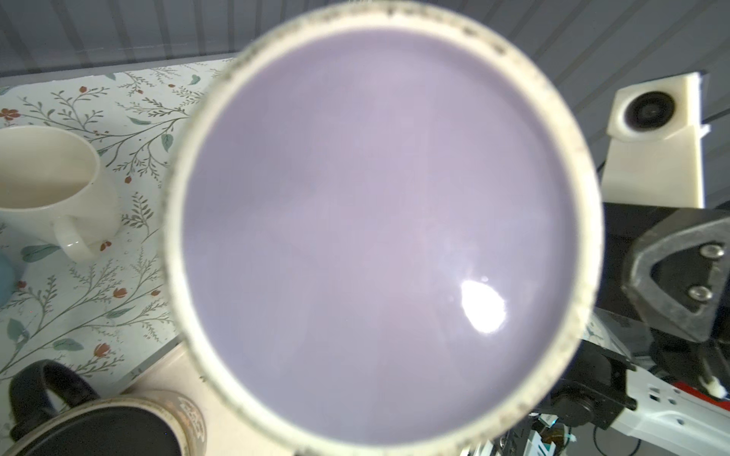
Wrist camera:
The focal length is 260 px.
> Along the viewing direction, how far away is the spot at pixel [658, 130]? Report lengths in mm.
Depth: 161 mm.
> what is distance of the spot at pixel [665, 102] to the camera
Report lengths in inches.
Around 6.1 in.
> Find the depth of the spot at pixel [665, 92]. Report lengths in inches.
Its depth is about 6.1 in.
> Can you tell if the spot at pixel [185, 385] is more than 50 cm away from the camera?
No.
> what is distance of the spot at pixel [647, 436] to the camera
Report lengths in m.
Around 0.288 m.
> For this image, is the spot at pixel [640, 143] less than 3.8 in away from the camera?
No.
